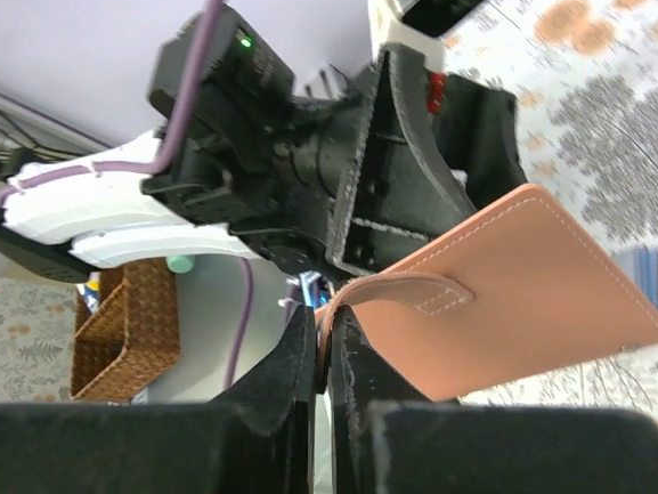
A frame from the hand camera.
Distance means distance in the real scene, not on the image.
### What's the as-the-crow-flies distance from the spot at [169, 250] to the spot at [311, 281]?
16.1 centimeters

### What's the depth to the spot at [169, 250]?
46.0 centimeters

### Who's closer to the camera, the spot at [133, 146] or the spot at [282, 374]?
The spot at [282, 374]

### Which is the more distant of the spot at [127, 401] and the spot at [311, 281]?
The spot at [127, 401]

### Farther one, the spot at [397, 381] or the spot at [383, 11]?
The spot at [383, 11]

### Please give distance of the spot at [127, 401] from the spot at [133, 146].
50.8 centimeters

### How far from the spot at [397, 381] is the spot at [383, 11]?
21.3 centimeters

